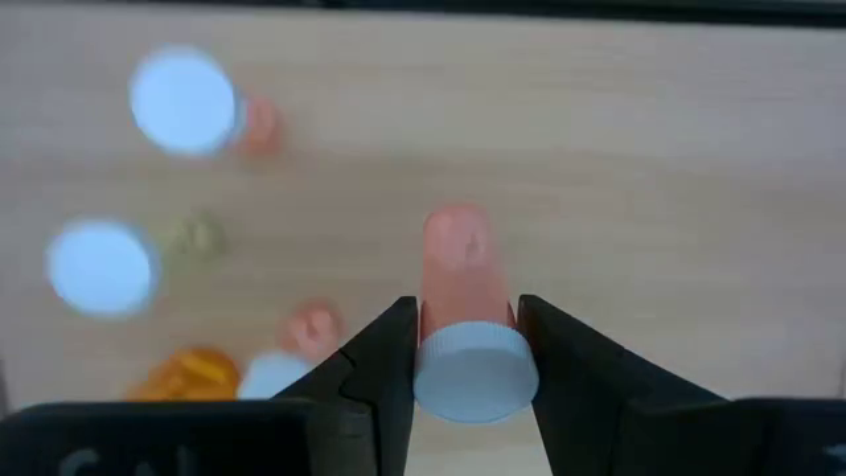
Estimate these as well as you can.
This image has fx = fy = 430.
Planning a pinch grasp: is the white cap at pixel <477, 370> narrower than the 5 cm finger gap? Yep
